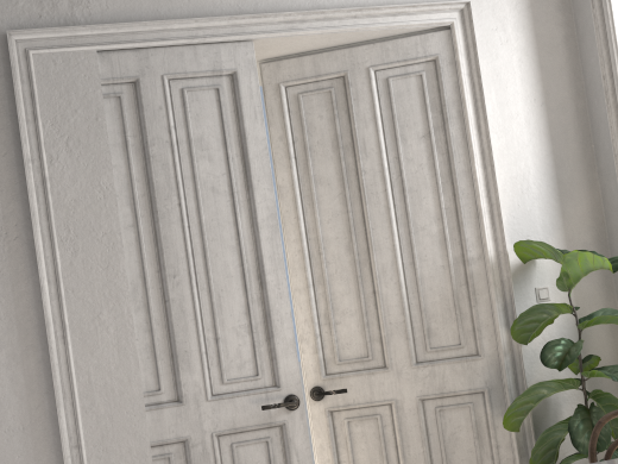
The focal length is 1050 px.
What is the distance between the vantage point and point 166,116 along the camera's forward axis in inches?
206

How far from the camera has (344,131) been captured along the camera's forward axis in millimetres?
5730

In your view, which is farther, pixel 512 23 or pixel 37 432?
pixel 512 23

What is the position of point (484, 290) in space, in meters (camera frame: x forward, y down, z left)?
(5.54, 0.31, -0.92)

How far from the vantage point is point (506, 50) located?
18.8 feet

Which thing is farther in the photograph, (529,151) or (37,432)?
(529,151)

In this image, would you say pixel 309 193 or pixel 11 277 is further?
pixel 309 193

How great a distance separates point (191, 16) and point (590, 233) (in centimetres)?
239

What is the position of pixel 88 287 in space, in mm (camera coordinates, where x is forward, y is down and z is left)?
(5009, 264, 1053)

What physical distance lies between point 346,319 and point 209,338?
851mm

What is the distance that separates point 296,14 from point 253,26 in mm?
227

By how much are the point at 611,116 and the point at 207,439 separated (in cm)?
265

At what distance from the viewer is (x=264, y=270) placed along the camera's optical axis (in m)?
5.25

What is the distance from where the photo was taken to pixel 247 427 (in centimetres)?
513

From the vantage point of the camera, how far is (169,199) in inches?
204

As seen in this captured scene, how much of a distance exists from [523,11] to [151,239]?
2.36 meters

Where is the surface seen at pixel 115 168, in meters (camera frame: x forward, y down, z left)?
(5.15, -0.31, 0.94)

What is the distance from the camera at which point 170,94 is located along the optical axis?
527cm

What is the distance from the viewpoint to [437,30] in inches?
224

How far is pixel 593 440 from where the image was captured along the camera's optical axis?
349 cm

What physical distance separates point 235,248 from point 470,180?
4.28ft
